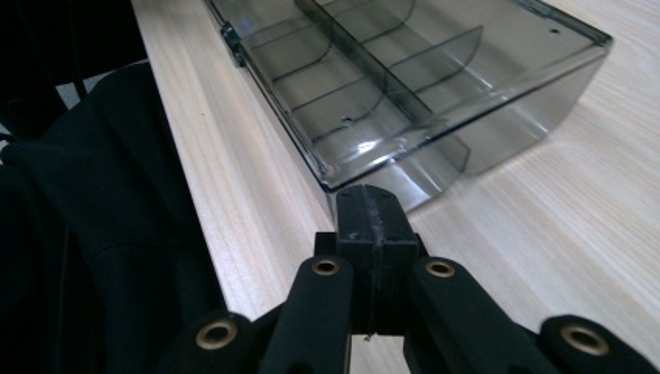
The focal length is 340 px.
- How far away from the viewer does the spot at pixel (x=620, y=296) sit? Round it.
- 0.12 m
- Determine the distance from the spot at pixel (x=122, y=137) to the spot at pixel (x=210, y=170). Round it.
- 0.16 m
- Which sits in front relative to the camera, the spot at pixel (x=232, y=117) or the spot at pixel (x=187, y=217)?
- The spot at pixel (x=232, y=117)
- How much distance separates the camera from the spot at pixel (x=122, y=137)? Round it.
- 0.28 m
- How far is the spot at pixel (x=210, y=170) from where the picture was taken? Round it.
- 0.18 m
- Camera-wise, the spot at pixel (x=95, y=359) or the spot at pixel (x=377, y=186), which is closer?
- The spot at pixel (x=377, y=186)
